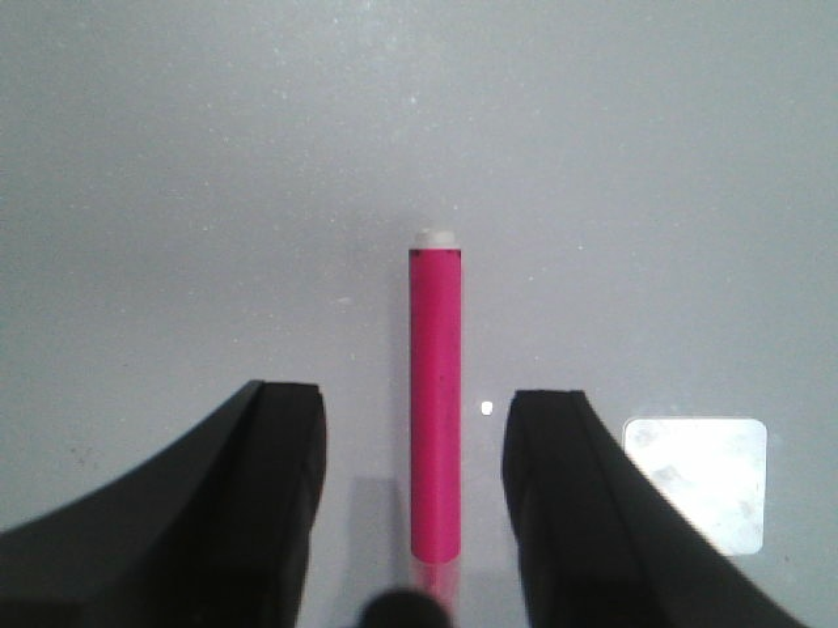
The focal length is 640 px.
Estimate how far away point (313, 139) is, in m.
0.198
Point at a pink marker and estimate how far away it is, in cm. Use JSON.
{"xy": [435, 255], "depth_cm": 18.3}
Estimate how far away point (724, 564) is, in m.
0.073
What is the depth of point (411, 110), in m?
0.197
